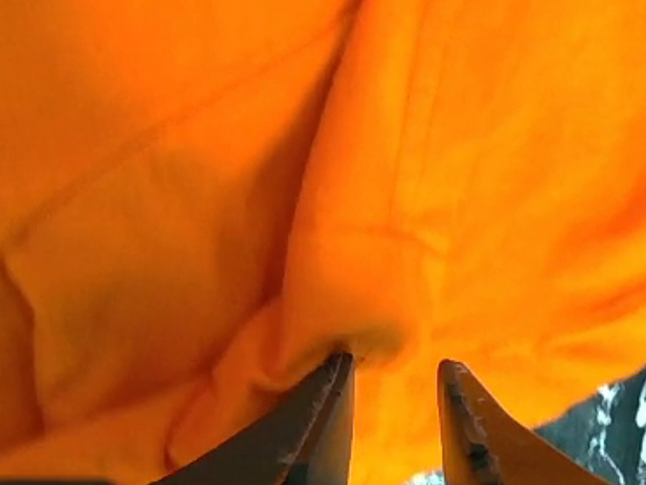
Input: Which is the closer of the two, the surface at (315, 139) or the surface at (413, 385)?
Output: the surface at (315, 139)
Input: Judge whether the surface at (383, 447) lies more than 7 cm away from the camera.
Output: yes
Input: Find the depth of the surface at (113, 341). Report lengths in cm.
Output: 12.7 cm
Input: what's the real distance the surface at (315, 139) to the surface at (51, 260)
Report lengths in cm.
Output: 5.3 cm
